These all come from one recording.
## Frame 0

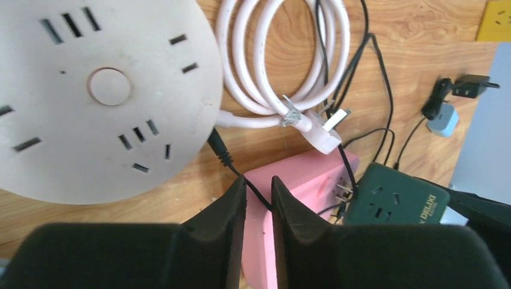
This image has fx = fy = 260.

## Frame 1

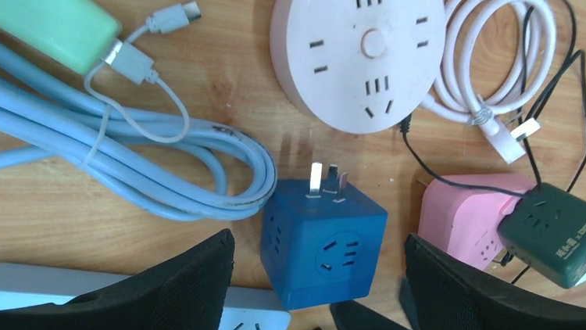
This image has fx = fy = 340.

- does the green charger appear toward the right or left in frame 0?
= right
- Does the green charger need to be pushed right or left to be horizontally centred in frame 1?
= right
